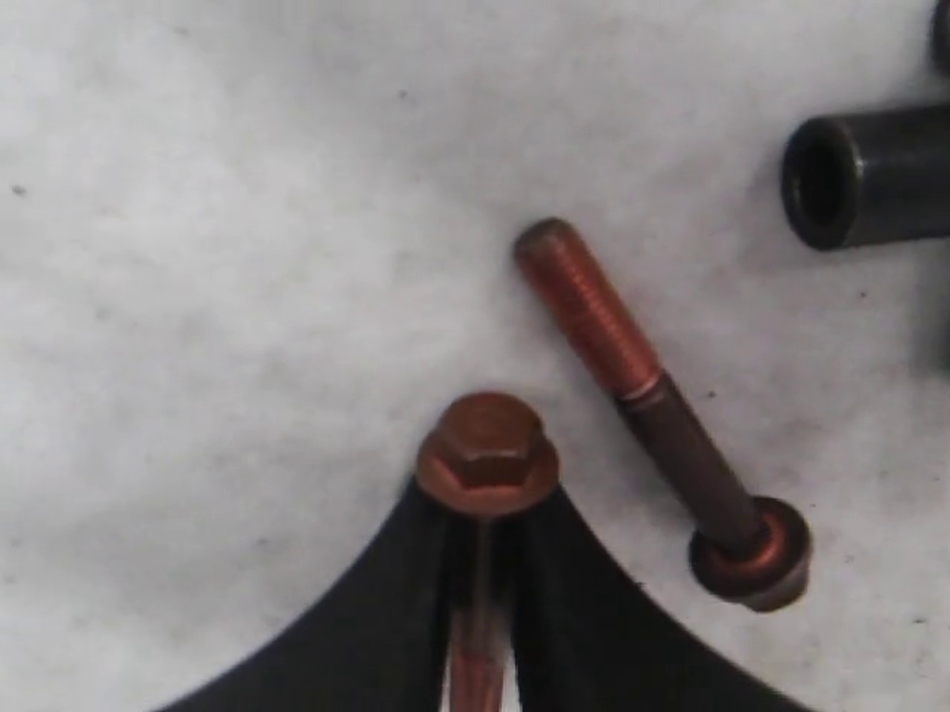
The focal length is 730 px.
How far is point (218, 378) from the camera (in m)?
0.11
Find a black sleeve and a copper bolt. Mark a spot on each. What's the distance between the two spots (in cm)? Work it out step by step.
Black sleeve: at (869, 177), depth ≈ 9.5 cm
Copper bolt: at (489, 450), depth ≈ 10.0 cm
Gap across the image ≈ 6.0 cm
Depth gap = 10.0 − 9.5 = 0.5 cm
Distance = √(gap across the image² + depth gap²) = √(6.0² + 0.5²) = 6.0 cm
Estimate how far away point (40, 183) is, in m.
0.10
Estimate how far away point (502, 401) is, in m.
0.11
